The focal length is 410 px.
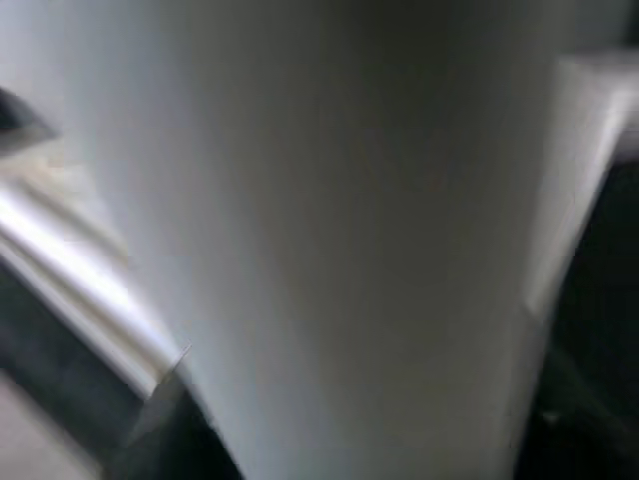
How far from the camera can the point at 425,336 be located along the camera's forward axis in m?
0.051

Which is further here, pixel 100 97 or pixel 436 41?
pixel 100 97

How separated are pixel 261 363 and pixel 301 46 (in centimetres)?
4.0

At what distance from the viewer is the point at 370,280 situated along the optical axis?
0.047m

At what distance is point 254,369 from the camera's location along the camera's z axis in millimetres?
57

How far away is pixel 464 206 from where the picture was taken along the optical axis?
0.046 metres

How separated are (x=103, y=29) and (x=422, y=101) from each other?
3.9 cm

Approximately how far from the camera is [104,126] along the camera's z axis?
69 mm

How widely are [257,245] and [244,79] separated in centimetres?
1.9

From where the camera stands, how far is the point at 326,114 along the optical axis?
4.2 cm

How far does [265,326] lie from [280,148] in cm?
2.3

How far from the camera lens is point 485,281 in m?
0.051

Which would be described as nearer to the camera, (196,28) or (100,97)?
(196,28)

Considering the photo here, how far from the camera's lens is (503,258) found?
5.2 cm

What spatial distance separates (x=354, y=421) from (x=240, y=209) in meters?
0.034

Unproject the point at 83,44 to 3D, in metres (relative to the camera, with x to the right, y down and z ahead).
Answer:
(-0.033, -0.027, 0.056)

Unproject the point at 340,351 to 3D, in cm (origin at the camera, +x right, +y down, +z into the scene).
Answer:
(0.3, 1.5, 5.2)

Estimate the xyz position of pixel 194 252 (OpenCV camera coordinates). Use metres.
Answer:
(-0.017, 0.002, 0.055)

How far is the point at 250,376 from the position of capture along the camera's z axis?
5.8cm

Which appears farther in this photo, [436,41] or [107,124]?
[107,124]
